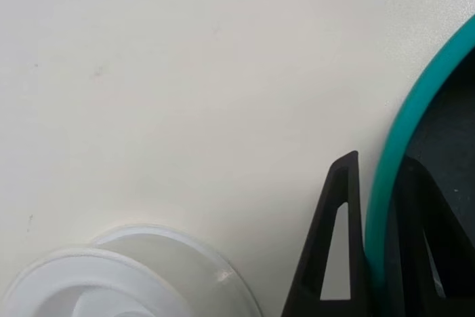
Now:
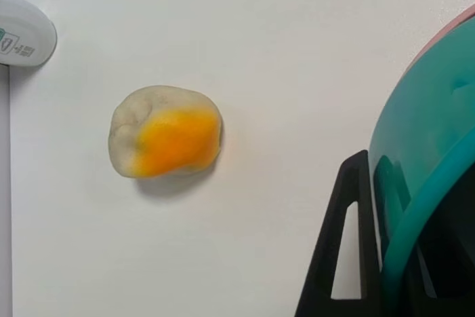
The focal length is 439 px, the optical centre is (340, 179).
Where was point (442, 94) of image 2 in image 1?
moved
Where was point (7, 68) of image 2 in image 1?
out of view
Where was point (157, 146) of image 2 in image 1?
out of view
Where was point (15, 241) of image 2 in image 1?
out of view
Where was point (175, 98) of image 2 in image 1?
out of view
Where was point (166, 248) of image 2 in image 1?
out of view
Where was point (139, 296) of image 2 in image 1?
out of view
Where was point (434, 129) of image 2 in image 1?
moved
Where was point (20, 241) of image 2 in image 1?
out of view
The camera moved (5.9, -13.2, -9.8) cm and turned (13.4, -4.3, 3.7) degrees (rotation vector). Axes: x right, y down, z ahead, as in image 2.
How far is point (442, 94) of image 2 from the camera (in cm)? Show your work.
Match in image 1: it moved, so can't triangulate
Depth by eye: about 7.1 cm
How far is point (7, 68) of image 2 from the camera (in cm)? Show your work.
Match in image 1: out of view, so can't triangulate
Depth by eye: about 33.3 cm
